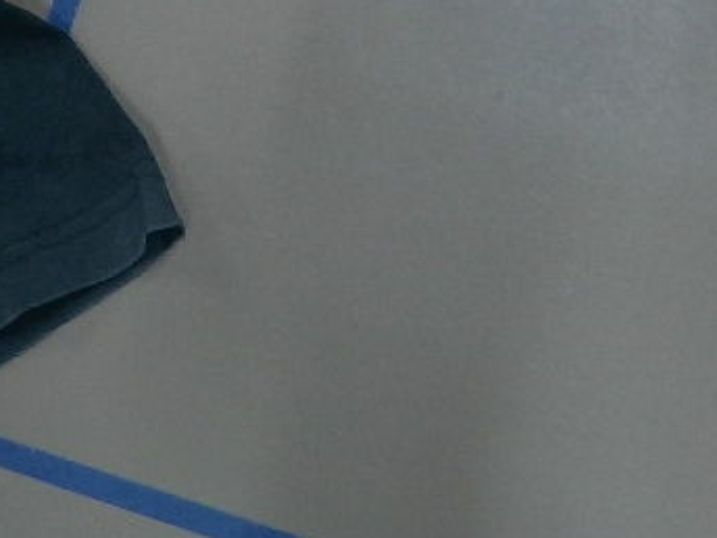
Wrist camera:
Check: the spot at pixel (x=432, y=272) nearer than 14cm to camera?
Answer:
no
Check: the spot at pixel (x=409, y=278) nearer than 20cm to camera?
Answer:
no
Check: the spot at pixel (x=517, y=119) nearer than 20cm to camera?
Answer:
no
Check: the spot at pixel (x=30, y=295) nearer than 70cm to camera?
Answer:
yes
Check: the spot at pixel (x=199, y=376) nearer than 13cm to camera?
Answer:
no
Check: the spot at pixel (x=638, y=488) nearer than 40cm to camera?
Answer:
yes
